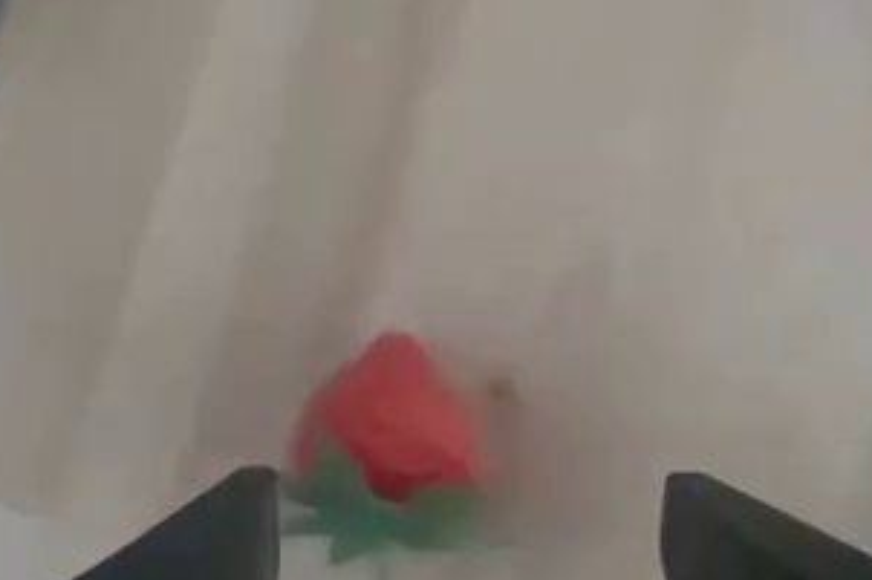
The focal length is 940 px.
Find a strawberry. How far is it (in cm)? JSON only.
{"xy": [391, 419], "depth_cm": 16.9}
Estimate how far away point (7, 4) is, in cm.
19.8
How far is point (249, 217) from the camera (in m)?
0.189
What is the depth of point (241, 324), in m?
0.189
